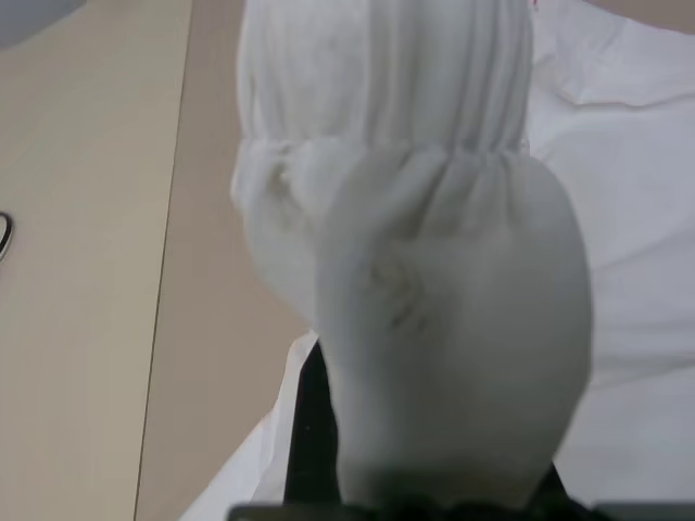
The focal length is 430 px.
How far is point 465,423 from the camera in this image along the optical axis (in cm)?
6.6

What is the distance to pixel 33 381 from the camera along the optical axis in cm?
33.3

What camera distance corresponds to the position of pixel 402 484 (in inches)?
2.60

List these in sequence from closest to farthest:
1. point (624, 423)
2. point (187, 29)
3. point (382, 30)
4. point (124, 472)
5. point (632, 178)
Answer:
point (382, 30) < point (624, 423) < point (632, 178) < point (124, 472) < point (187, 29)

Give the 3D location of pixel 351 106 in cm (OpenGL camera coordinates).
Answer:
(0.1, 2.4, -6.7)

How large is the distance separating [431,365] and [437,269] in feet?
0.048

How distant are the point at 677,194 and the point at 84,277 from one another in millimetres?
416

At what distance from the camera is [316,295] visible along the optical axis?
0.069m

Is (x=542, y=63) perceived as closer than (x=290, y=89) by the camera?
No

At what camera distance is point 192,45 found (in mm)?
464

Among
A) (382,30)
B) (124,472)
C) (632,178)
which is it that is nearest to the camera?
(382,30)

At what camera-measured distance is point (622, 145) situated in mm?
225

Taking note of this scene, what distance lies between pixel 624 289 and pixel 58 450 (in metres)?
0.360

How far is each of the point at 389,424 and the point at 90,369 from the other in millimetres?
317

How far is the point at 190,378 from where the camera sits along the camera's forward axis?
272mm

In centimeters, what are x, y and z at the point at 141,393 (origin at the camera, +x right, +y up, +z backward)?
(-13.7, -8.8, -28.3)

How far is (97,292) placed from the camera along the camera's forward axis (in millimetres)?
345

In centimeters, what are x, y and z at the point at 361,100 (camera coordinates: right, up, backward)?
(0.2, 2.5, -6.7)

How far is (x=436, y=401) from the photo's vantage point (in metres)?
0.065

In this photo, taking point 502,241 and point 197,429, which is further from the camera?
point 197,429

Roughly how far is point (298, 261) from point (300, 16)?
3.9 centimetres

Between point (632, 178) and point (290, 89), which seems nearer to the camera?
point (290, 89)

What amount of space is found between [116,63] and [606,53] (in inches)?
20.62
